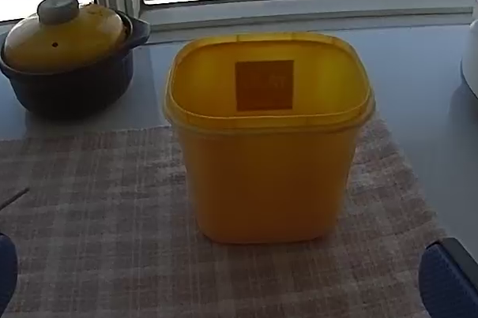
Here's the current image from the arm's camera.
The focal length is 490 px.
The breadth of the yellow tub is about 120 mm.
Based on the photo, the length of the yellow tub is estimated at 169 mm.
